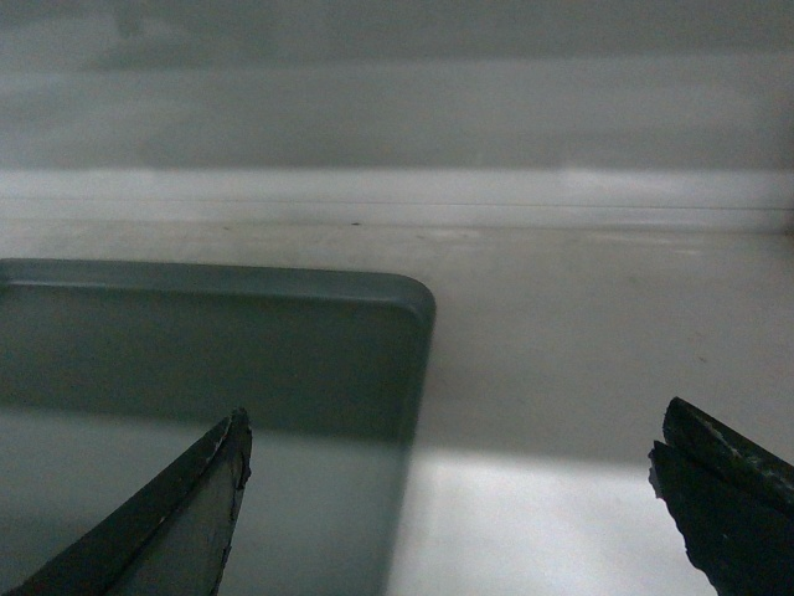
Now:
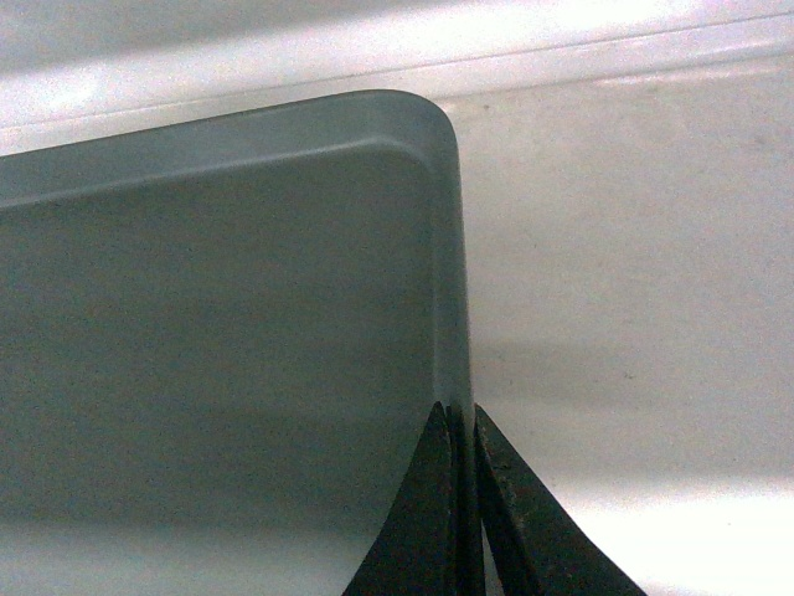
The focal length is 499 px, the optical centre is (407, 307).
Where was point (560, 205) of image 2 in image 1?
[500, 302]
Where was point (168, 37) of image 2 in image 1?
[258, 161]
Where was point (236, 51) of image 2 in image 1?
[301, 176]
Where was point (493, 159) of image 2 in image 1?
[462, 268]
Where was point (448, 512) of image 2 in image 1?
on the gripper
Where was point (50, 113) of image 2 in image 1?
[160, 196]
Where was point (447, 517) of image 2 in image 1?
on the gripper
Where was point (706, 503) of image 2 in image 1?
[551, 472]
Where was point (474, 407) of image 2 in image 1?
on the gripper
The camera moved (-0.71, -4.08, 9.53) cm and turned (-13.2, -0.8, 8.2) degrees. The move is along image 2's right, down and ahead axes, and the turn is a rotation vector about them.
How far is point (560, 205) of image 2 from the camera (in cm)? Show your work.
In image 1: (500, 302)
Lens distortion: small
Corrected for the turn = (500, 302) rotated by (13.2, 0.8, -8.2) degrees = (500, 170)
Disparity in x = 500 − 560 = -60 px
Pixels from centre = 500 − 407 = 93 px
Depth = (focal length × move right − pixels from centre × move ahead) ÷ disparity = (499 × (-0.71) − 93 × 9.53) ÷ (-60) = (-354.29 − 886.29) ÷ (-60) = -1240.58 ÷ (-60) = 20.7 cm
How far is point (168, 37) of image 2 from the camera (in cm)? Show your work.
In image 1: (258, 161)
Lens distortion: small
Corrected for the turn = (258, 161) rotated by (13.2, 0.8, -8.2) degrees = (222, 52)
Disparity in x = 222 − 168 = 54 px
Pixels from centre = 222 − 407 = -185 px
Depth = (focal length × move right − pixels from centre × move ahead) ÷ disparity = (499 × (-0.71) − (-185) × 9.53) ÷ 54 = (-354.29 − (-1763.05)) ÷ 54 = 1408.76 ÷ 54 = 26.1 cm
